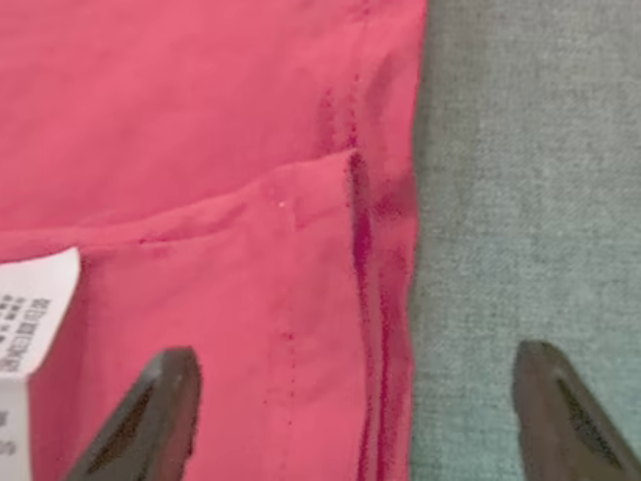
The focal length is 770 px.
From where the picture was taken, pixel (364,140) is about 14.3 cm away.
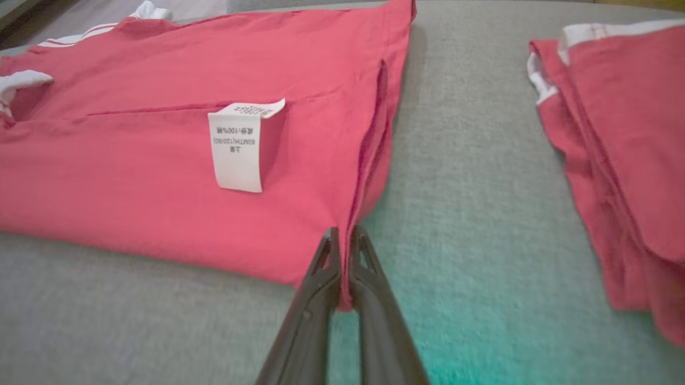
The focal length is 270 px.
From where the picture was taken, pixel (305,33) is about 20.5 cm away.
